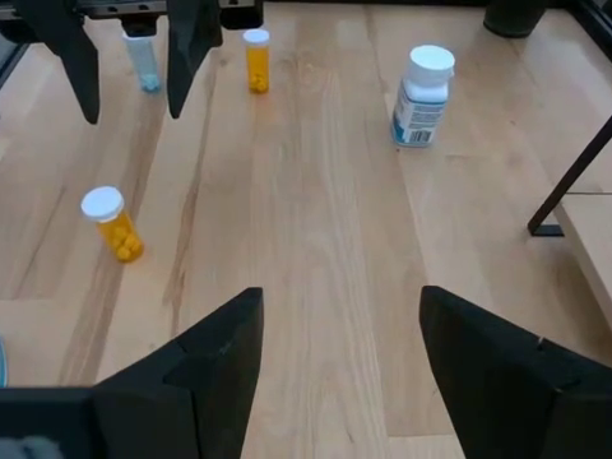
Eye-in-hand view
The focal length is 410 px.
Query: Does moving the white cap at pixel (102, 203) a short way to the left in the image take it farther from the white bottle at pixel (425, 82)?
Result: yes
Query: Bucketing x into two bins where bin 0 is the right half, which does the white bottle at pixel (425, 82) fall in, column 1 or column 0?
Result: column 0
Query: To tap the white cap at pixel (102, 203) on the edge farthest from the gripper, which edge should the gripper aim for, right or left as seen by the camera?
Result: left
